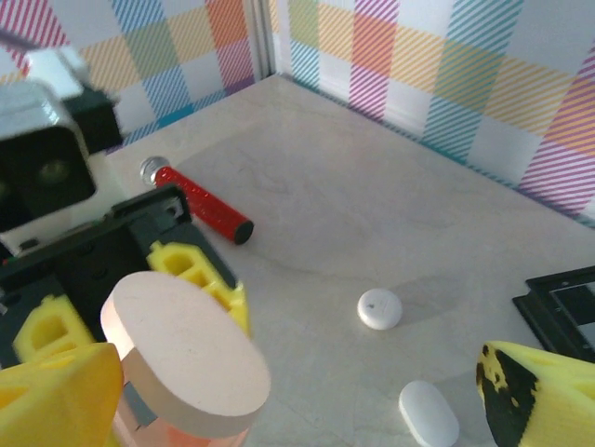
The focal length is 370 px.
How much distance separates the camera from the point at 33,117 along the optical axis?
0.356 feet

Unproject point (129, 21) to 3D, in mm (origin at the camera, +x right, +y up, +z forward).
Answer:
(-289, 358, 640)

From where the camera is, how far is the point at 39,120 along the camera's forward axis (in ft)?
0.36

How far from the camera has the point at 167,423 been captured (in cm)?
9.4

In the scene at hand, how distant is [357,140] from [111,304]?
0.60 m

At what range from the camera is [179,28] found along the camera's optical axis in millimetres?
705

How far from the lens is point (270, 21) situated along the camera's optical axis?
2.604 feet

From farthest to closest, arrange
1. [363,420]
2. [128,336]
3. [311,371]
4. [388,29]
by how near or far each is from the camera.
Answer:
[388,29]
[311,371]
[363,420]
[128,336]

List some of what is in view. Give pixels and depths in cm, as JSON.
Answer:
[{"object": "lid", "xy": [187, 358], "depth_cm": 9.9}]

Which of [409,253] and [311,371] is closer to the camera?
[311,371]

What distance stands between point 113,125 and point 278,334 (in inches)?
12.98

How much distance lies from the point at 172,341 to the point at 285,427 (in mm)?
305

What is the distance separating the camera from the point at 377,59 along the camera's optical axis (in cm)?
63.3

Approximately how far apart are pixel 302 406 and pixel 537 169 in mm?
460

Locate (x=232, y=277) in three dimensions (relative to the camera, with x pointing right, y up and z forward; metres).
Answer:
(-0.025, -0.022, 0.151)

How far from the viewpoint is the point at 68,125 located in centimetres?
11.3

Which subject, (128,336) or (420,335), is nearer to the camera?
(128,336)

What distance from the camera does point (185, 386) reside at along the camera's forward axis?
0.301 ft
